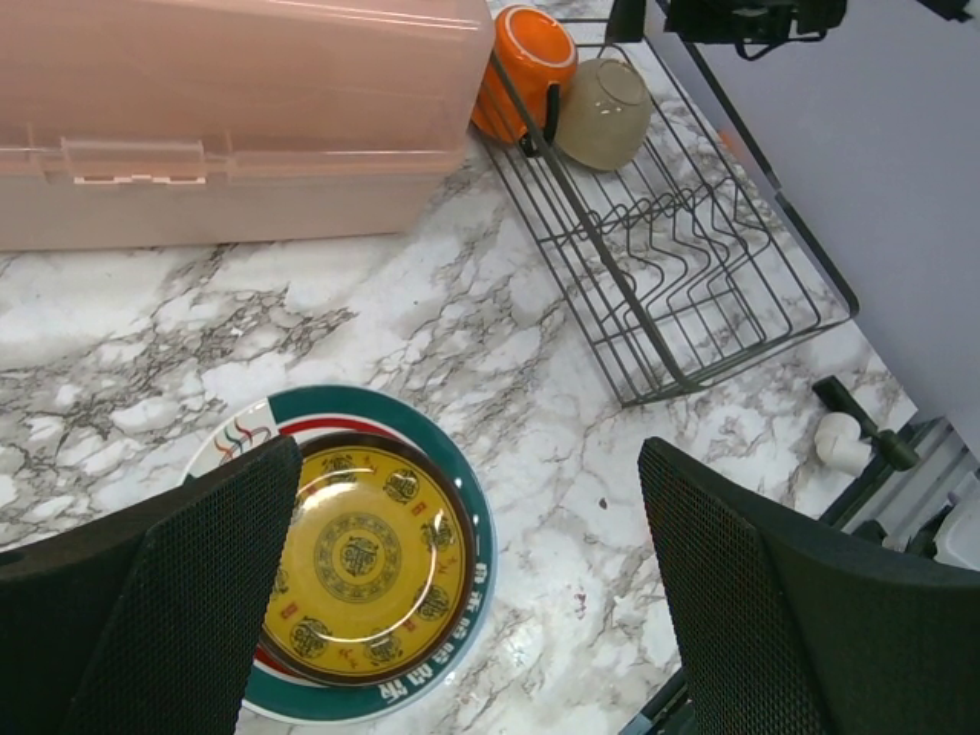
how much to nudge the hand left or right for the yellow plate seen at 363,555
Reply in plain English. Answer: Taken left-right from the claw, the yellow plate seen at 363,555 is located 7.5 centimetres left.
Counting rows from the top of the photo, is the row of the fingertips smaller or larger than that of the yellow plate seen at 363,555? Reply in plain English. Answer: The row number is smaller for the fingertips.
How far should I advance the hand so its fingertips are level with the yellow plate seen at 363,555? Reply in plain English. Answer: In the pointing direction, the distance still to close between the jaws and the yellow plate seen at 363,555 is 7.2 centimetres.
